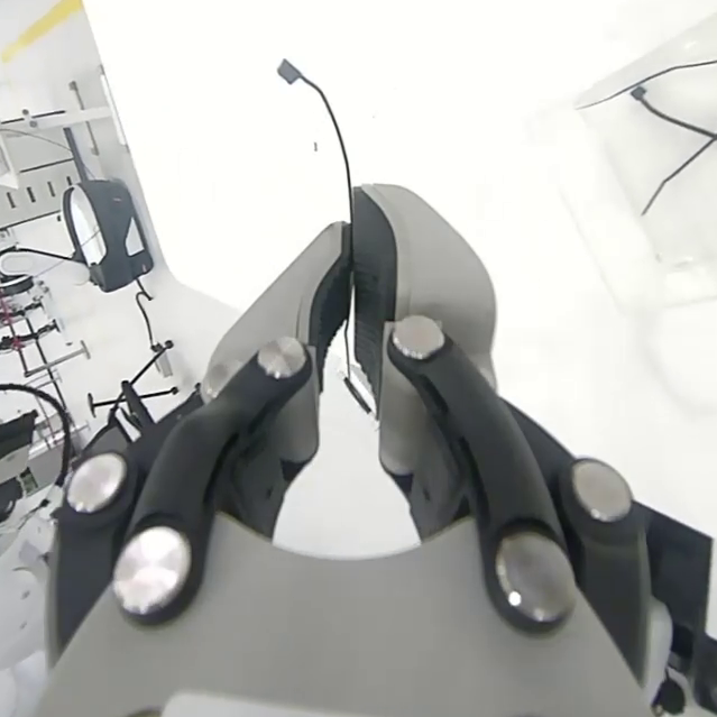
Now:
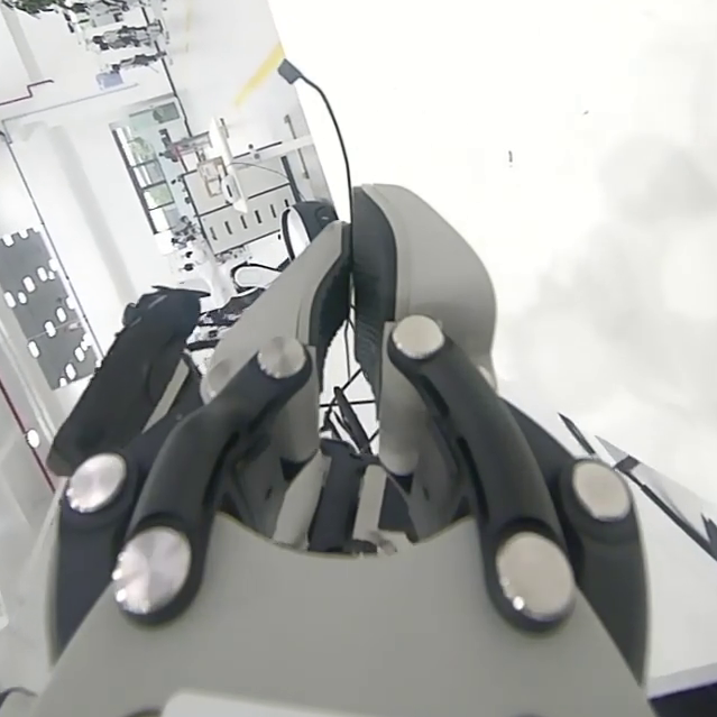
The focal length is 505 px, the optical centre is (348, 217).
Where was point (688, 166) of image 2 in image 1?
[441, 162]
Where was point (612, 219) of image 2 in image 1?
hidden
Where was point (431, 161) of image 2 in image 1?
[246, 144]
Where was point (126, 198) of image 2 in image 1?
out of view
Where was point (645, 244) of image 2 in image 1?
hidden
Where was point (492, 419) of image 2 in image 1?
on the gripper
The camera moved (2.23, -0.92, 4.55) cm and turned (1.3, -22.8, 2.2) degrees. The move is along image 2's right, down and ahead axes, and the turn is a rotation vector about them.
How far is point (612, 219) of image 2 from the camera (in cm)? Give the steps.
In image 1: hidden, so can't triangulate
Estimated depth ≈ 27.2 cm
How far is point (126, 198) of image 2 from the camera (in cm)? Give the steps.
In image 1: out of view, so can't triangulate
Estimated depth ≈ 607.4 cm
